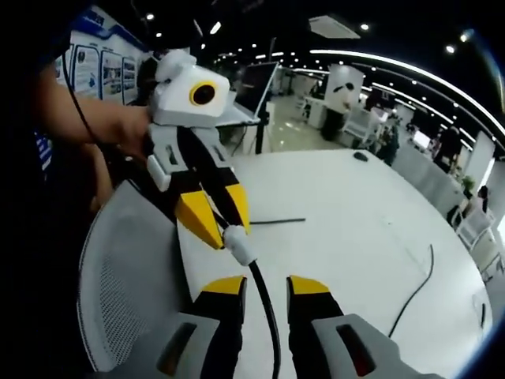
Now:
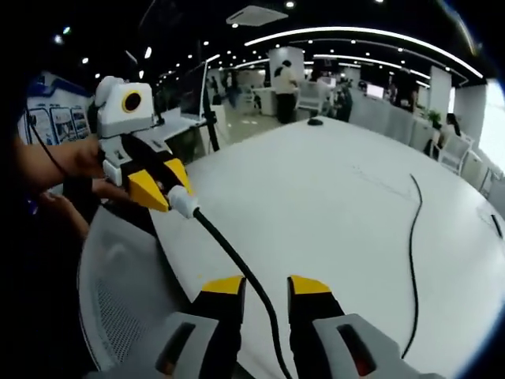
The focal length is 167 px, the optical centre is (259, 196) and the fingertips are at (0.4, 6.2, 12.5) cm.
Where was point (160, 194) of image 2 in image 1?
[217, 229]
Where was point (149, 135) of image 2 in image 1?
[212, 138]
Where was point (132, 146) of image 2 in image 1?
[189, 149]
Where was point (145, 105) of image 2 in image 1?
[217, 102]
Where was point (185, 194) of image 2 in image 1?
[245, 238]
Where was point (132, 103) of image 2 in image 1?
[202, 96]
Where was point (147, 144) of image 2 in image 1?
[209, 153]
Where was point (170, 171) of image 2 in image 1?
[231, 201]
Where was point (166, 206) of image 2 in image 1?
[219, 245]
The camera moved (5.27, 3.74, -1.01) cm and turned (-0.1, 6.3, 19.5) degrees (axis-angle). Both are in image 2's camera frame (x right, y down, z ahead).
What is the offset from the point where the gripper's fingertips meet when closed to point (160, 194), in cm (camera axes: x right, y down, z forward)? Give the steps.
Match in image 1: (217, 229)
Lens distortion: too large to triangulate
Depth by eye ~ 13.3 cm
Right of the camera ~ -9.0 cm
Down from the camera ~ -0.1 cm
Offset = (right, down, depth) - fingertips = (-9.0, -0.1, 13.3) - (0.4, 6.2, 12.5) = (-9.4, -6.3, 0.8) cm
Between the fingers? no
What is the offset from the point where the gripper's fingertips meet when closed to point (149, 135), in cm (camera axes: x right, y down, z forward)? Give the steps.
Match in image 1: (212, 138)
Lens distortion: too large to triangulate
Depth by eye ~ 17.8 cm
Right of the camera ~ -14.8 cm
Down from the camera ~ -8.2 cm
Offset = (right, down, depth) - fingertips = (-14.8, -8.2, 17.8) - (0.4, 6.2, 12.5) = (-15.2, -14.4, 5.3) cm
Between the fingers? no
